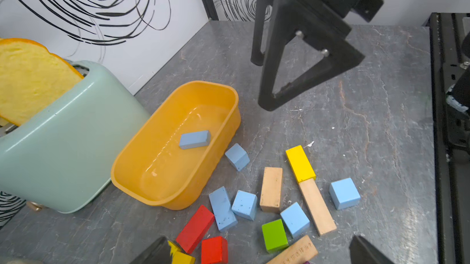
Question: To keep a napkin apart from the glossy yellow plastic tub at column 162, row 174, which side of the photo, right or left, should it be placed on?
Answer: right

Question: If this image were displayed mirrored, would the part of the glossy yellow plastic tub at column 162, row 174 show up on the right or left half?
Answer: right

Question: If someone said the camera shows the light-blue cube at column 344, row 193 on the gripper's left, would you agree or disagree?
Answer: disagree

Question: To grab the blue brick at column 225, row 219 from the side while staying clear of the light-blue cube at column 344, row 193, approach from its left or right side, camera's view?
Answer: left

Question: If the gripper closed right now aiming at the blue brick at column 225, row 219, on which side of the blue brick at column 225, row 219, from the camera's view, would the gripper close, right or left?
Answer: right

